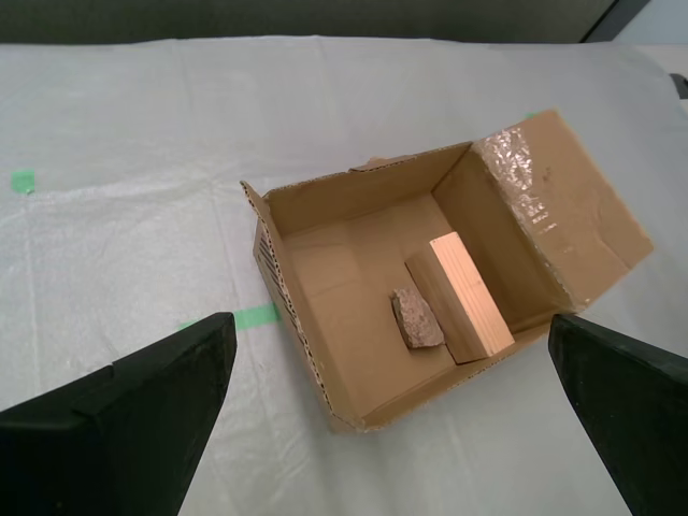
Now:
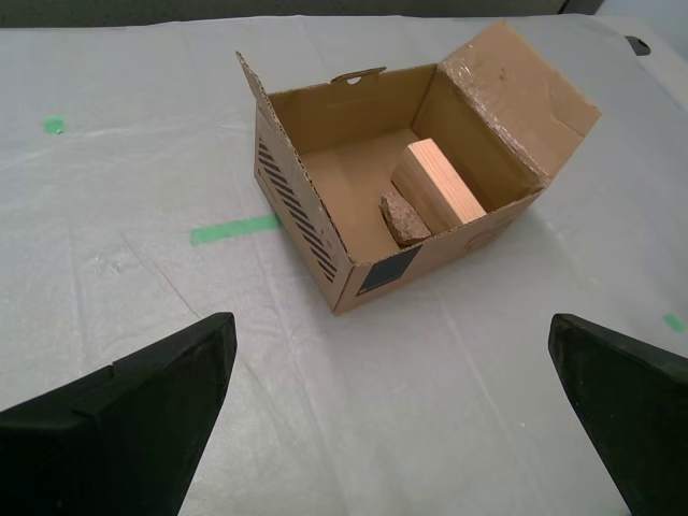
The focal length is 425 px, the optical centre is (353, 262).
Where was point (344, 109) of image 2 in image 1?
[361, 189]
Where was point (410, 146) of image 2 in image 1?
[431, 242]
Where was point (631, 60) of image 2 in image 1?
[674, 106]
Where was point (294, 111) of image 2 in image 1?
[301, 201]
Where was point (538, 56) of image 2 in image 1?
[591, 163]
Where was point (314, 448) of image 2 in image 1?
out of view
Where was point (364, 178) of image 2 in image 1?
[376, 260]
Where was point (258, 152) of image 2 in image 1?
[259, 242]
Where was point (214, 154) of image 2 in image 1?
[209, 223]
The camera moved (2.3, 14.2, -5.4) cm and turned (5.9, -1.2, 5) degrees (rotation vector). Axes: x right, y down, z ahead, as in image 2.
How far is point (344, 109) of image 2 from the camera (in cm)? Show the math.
Same point in image 1: (361, 189)
Lens distortion: small
Without the rotation = (361, 189) rotated by (-5.9, 1.2, -5) degrees = (365, 233)
Parallax in y = 233 - 109 = 124 px
Pixels from centre = 233 - 262 = -29 px
Depth = (focal length · move down - pixels from centre · move ahead) / parallax = (425 · 14.2 - (-29) · (-5.4)) / 124 = (6035 - 156.6) / 124 = 5878.4 / 124 = 47.4 cm
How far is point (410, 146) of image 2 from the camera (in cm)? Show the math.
Same point in image 1: (431, 242)
Lens distortion: small
Without the rotation = (431, 242) rotated by (-5.9, 1.2, -5) degrees = (440, 279)
Parallax in y = 279 - 146 = 133 px
Pixels from centre = 279 - 262 = 17 px
Depth = (focal length · move down - pixels from centre · move ahead) / parallax = (425 · 14.2 - 17 · (-5.4)) / 133 = (6035 - (-91.8)) / 133 = 6126.8 / 133 = 46.1 cm
